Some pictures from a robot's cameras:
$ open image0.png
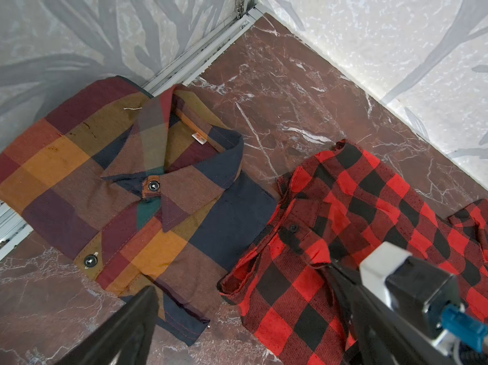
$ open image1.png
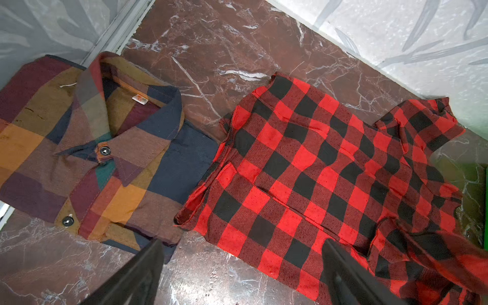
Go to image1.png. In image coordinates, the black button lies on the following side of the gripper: left.
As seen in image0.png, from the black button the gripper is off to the right.
